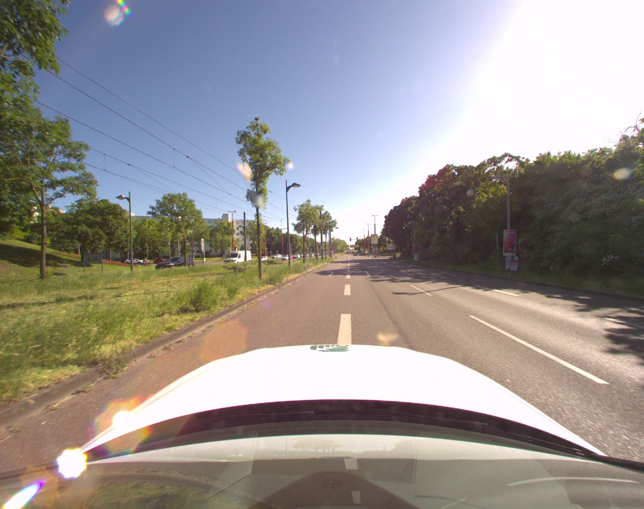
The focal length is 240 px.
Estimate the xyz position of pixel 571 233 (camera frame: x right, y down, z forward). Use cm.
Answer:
(1327, -107, 1305)

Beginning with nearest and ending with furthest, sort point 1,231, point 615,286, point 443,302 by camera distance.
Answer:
1. point 443,302
2. point 615,286
3. point 1,231

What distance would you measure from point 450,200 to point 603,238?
1525 centimetres

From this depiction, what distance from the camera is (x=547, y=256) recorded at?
13992mm

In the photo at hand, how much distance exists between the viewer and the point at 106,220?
2780cm

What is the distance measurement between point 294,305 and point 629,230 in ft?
50.9

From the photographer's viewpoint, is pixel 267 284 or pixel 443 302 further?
pixel 267 284

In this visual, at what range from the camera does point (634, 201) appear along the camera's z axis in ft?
40.8

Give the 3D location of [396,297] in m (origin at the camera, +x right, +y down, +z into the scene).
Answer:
(2.44, 1.51, 8.35)

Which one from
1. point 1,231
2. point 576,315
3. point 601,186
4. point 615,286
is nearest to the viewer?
point 576,315

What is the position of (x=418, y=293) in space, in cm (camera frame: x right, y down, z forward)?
(345, 152, 907)

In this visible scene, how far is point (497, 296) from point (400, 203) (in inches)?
1900

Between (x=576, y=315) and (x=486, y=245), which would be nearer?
(x=576, y=315)

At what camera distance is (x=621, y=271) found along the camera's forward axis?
35.1 feet

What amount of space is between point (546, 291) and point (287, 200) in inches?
558

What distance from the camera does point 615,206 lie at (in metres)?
12.8

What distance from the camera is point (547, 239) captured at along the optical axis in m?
17.3

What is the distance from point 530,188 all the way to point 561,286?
13349 mm

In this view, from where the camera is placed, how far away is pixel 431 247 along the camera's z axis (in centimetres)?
3771

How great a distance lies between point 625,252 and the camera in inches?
412

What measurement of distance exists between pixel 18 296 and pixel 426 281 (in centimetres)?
1707

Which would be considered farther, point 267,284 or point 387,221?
point 387,221

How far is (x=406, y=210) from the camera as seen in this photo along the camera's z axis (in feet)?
157
